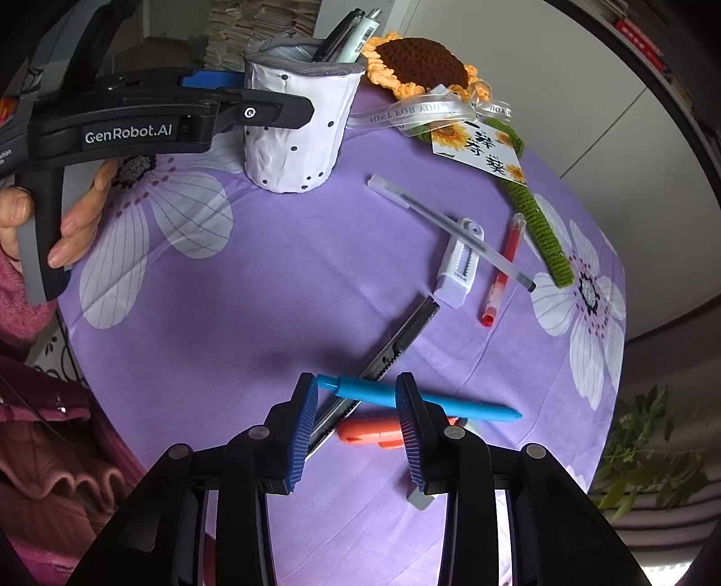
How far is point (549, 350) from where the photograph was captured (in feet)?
0.64

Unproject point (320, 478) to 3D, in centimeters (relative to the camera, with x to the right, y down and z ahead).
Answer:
(-2.0, 8.7, 12.3)

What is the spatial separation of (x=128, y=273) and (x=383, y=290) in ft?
0.54

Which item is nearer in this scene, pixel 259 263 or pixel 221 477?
pixel 221 477

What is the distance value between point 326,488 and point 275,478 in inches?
3.09

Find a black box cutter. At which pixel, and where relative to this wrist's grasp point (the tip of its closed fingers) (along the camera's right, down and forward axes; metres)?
[397, 342], offset (0.020, -0.018, 0.022)

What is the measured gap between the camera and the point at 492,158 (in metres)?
0.23

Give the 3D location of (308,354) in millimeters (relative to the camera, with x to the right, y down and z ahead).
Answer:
(-26, 24, 145)

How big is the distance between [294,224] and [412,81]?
0.813ft

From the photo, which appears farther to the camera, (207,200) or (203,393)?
(207,200)

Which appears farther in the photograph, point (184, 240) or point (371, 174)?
point (371, 174)

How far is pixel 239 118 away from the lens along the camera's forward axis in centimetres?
9.1

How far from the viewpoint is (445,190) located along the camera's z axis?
224 millimetres

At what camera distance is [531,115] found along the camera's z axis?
417mm

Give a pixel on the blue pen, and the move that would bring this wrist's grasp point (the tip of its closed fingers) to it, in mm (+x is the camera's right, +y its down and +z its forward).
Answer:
(466, 409), offset (62, 23, 17)

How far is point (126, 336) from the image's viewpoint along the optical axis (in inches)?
4.68

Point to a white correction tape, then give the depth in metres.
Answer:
(458, 270), 0.176 metres

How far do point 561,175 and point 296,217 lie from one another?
0.65 meters

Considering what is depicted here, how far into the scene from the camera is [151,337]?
0.12 metres

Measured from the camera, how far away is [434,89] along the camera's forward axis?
8.88 inches
